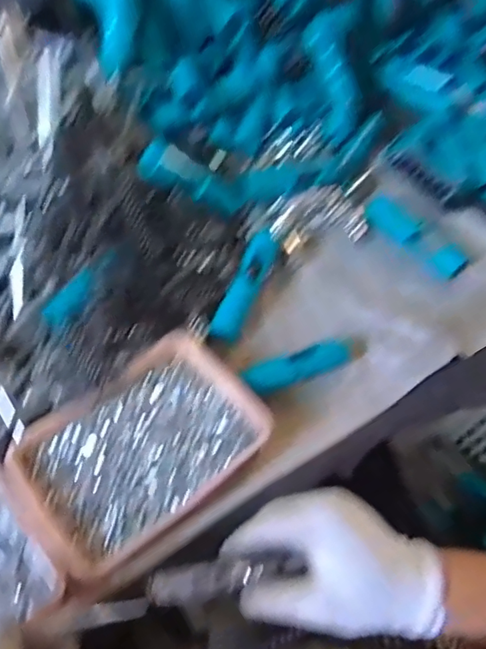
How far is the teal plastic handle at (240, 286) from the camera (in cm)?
52.5
